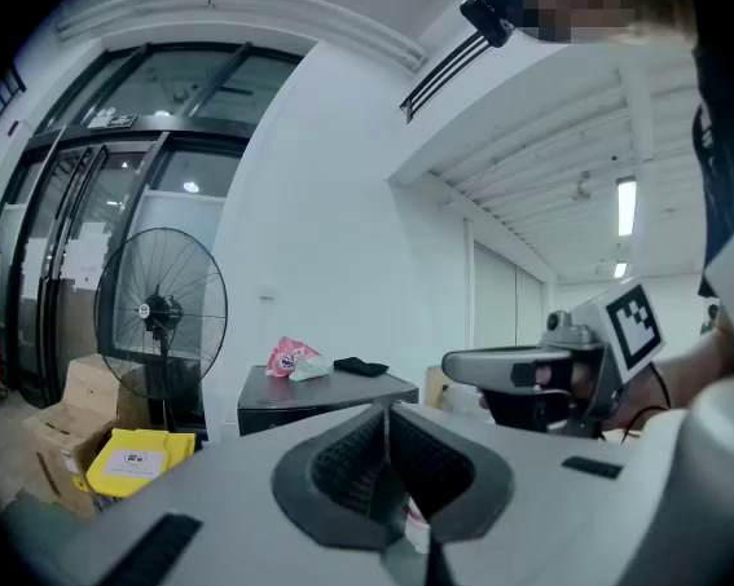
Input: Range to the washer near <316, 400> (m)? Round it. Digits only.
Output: 0.53
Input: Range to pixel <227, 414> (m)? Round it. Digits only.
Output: 0.95
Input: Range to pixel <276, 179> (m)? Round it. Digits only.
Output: 1.29
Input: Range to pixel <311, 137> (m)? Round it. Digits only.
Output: 1.45
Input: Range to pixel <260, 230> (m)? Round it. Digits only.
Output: 1.22
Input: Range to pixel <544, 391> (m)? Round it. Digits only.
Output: 0.09
